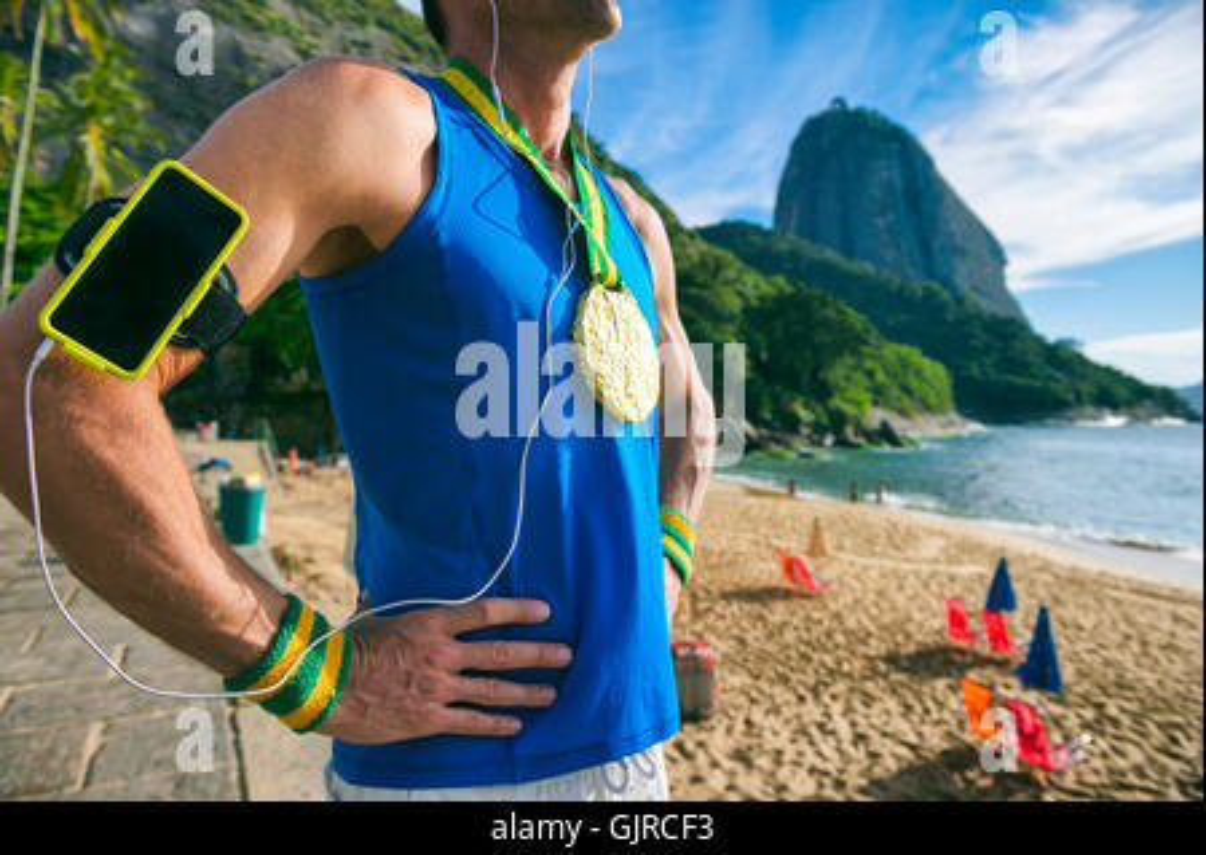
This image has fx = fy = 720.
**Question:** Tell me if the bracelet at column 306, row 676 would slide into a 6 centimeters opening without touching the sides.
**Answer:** no

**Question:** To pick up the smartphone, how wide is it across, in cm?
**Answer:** 6.6 centimeters

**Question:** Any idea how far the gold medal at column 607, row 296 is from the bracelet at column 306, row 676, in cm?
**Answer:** 35.2 centimeters

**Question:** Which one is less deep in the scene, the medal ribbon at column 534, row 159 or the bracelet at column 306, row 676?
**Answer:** the bracelet

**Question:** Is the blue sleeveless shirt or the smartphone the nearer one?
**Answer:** the smartphone

